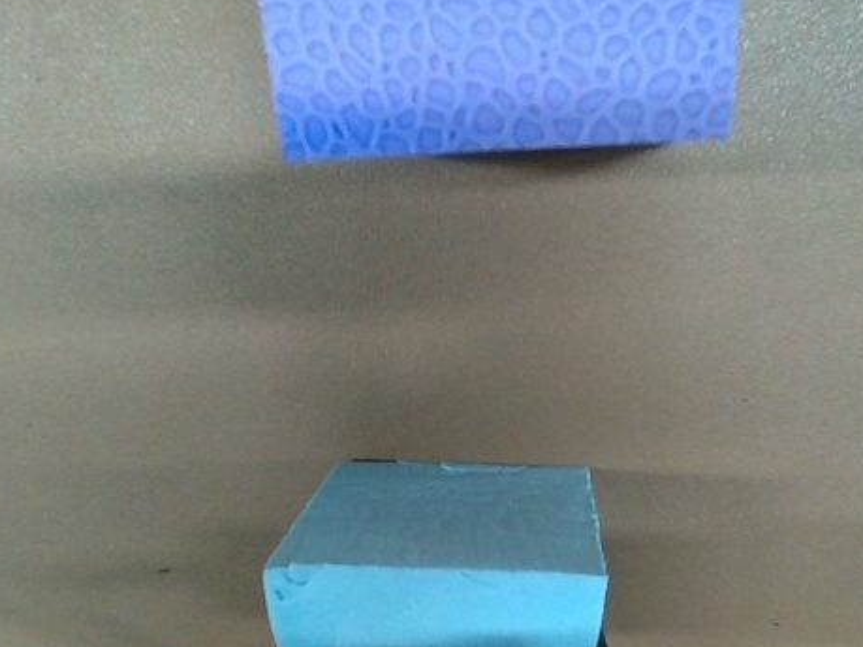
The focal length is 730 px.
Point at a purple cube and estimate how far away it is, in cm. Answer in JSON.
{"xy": [510, 61], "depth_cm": 9.0}
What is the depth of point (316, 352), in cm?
17.1
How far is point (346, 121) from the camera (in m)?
0.095
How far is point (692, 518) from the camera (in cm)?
17.3
